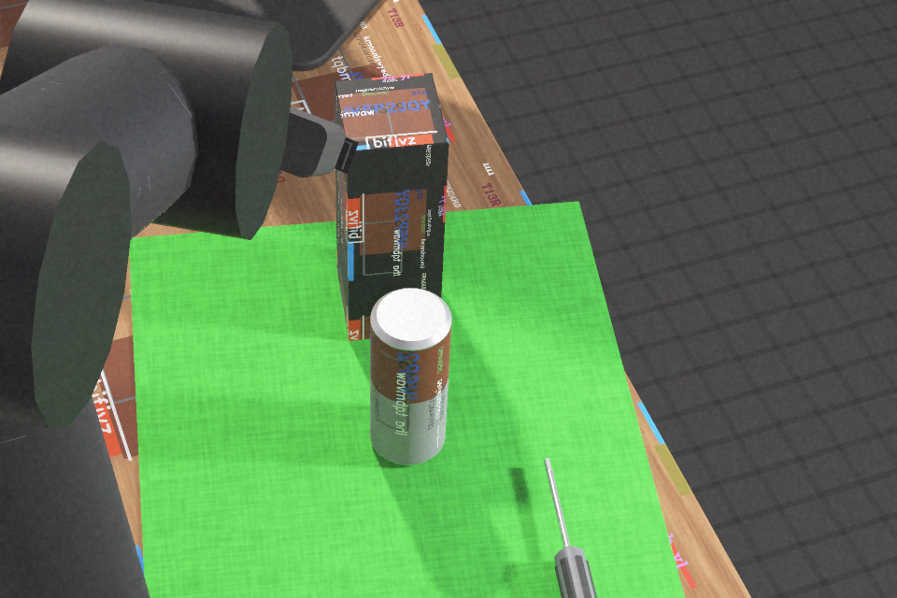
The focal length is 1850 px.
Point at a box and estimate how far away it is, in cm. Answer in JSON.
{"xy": [390, 192], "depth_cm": 125.0}
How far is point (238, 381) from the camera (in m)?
1.33
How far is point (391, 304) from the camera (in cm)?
120.9
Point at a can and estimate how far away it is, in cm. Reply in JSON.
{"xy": [409, 375], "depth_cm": 120.9}
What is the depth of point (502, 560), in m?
1.24
